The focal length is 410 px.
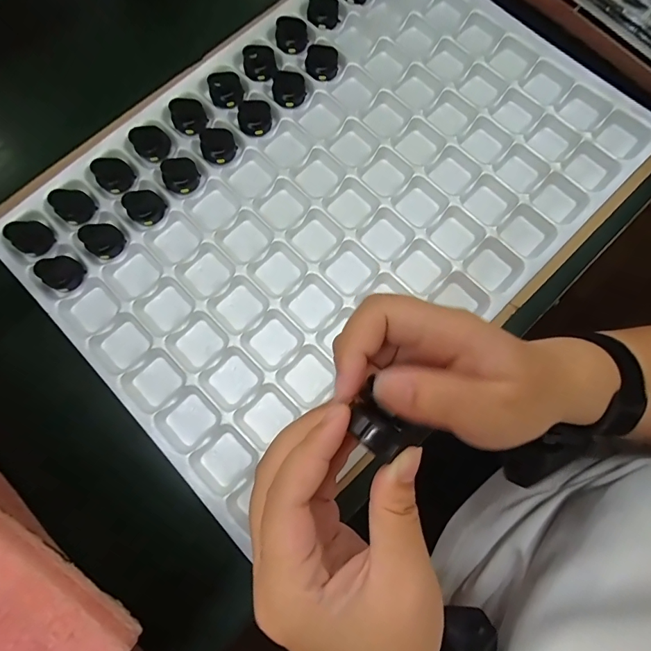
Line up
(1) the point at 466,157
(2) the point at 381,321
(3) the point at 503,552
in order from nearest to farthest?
(2) the point at 381,321 < (3) the point at 503,552 < (1) the point at 466,157

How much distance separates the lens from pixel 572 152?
1.220ft

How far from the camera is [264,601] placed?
151 mm

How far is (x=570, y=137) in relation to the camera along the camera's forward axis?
377 millimetres

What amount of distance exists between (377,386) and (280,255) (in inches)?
8.70

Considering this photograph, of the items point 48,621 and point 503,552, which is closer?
point 48,621

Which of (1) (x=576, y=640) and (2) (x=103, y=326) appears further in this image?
(2) (x=103, y=326)

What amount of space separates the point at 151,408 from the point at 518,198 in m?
0.359

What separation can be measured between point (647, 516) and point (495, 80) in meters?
0.383

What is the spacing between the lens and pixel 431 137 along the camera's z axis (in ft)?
1.266

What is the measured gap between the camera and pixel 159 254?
0.357 m

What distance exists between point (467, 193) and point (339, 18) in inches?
9.15

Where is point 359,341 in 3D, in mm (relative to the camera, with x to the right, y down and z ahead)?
(14, 6, 170)

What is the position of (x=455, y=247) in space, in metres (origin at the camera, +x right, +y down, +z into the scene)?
(0.116, -0.070, 0.364)

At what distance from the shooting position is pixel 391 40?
40.4cm

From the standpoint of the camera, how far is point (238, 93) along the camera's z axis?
384mm

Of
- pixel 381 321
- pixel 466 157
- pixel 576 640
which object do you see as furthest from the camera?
pixel 466 157

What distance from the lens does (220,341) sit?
0.343 metres

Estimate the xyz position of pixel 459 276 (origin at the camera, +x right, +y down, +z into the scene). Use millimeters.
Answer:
(114, -42, 347)

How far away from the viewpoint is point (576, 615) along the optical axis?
204 mm

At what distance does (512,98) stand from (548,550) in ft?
1.262

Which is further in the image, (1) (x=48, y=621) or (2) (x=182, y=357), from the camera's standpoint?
(2) (x=182, y=357)

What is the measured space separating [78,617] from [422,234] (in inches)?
13.03
